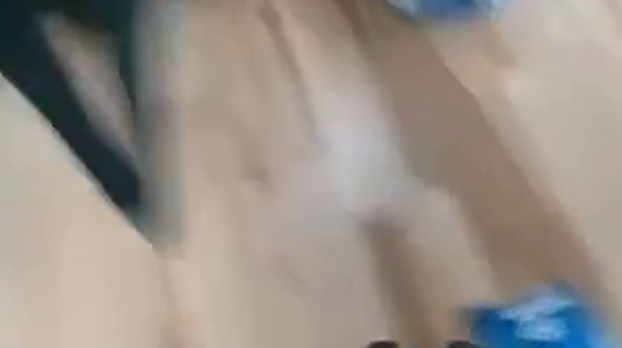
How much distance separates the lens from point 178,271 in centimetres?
32.4

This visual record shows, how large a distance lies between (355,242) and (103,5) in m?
0.174

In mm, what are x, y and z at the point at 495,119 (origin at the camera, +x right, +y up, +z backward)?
(87, 25, -317)

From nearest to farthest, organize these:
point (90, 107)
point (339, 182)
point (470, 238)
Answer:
1. point (90, 107)
2. point (470, 238)
3. point (339, 182)

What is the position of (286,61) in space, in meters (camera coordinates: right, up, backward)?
(-0.012, 0.061, -0.382)

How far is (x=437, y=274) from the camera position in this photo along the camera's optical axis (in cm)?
28.2

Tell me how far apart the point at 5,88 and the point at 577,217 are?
1.161ft

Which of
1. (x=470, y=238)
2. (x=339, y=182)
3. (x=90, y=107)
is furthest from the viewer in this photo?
(x=339, y=182)

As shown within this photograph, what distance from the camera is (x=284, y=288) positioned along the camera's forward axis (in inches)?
11.86

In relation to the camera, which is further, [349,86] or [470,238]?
[349,86]

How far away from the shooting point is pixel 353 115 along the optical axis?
1.133 feet

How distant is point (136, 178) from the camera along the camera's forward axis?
0.536 ft

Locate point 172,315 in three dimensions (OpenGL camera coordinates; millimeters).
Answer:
(-63, -66, -311)

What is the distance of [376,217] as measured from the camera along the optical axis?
30.7cm

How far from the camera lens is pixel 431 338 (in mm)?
266

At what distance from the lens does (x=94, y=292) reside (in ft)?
1.093

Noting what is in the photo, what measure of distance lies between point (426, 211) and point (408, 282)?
0.117ft

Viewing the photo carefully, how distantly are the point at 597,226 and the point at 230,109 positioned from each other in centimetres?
20.0

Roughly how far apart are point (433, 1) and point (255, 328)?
188mm

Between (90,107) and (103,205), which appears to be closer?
(90,107)

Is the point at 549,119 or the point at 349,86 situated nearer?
the point at 549,119

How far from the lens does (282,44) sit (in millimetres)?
391

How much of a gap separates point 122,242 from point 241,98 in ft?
0.325
